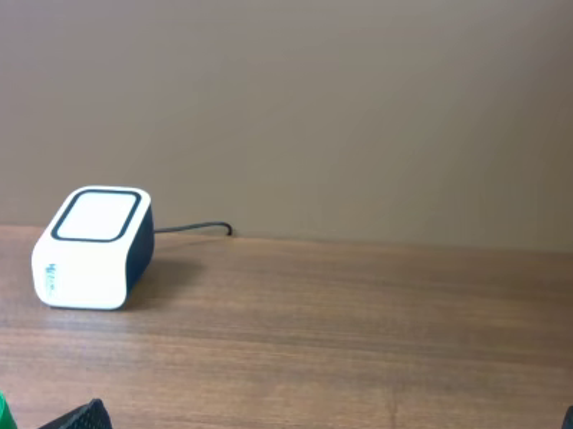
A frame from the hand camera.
distance from fingertips to the white box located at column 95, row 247?
[A] 10.2 in
[B] 6.3 in
[C] 16.5 in
-> [C]
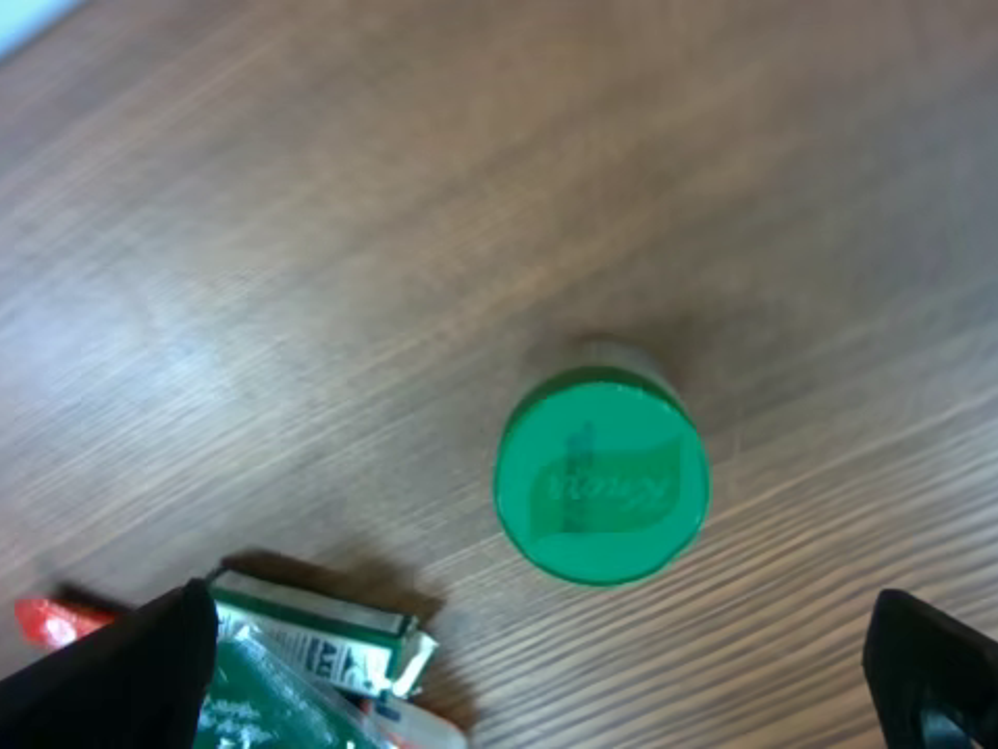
distance from fingertips to the green-lidded jar?
[A] 2.5 in
[B] 4.1 in
[C] 6.7 in
-> [B]
